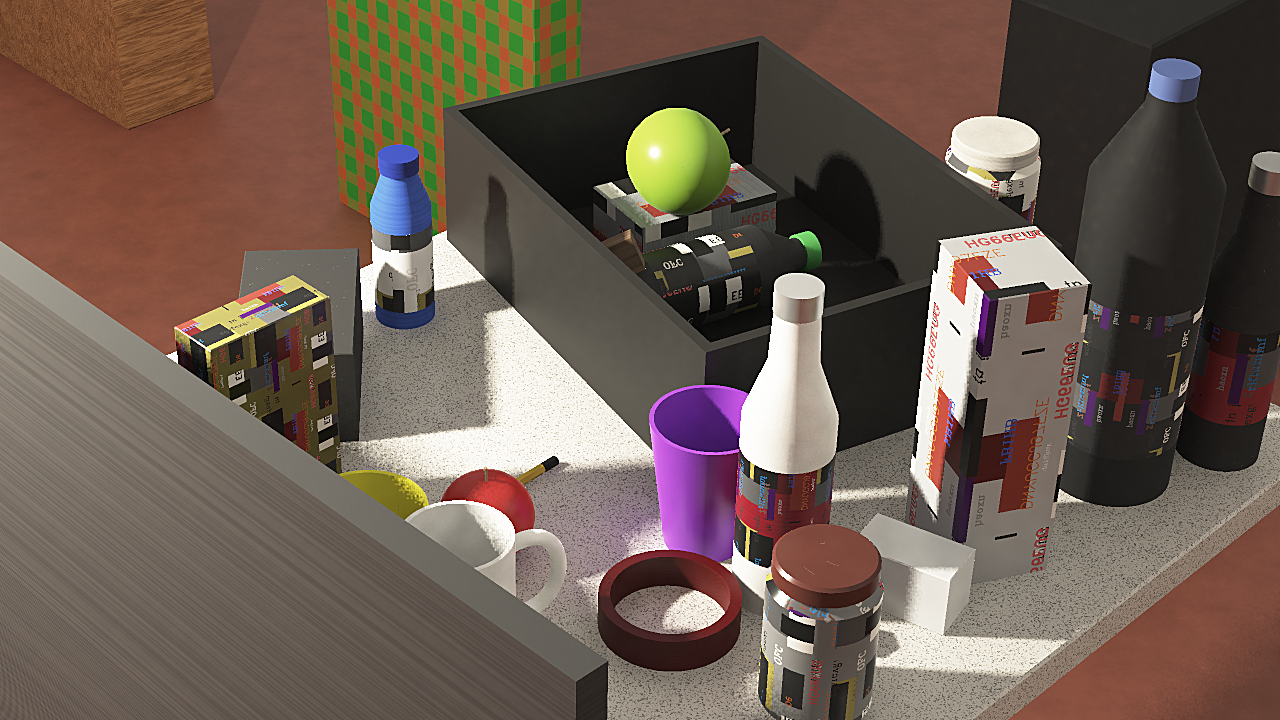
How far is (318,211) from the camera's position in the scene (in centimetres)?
368.8

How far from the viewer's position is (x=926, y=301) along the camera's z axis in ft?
4.890

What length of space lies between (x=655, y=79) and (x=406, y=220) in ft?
0.958

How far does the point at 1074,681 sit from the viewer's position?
272.3 cm

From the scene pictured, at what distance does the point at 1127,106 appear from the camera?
110.05 inches

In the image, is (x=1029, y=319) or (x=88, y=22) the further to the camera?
(x=88, y=22)

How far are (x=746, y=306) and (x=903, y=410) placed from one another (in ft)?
0.558

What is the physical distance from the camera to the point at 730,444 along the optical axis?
1.428 meters

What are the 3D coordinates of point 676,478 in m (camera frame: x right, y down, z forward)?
(0.023, 0.076, 1.373)

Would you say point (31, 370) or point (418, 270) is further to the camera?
point (418, 270)

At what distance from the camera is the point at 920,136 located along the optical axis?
13.040 ft

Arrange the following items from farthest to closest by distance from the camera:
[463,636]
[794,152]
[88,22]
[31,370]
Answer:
[88,22]
[794,152]
[31,370]
[463,636]

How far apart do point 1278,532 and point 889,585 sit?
1.791m

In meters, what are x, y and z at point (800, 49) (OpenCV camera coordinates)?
(0.321, -0.621, 4.279)

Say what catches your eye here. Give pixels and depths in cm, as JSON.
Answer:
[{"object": "cup", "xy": [698, 475], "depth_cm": 136.3}]

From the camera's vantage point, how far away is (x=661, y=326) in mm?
1454

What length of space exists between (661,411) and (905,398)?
218 mm

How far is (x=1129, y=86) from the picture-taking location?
278.1cm
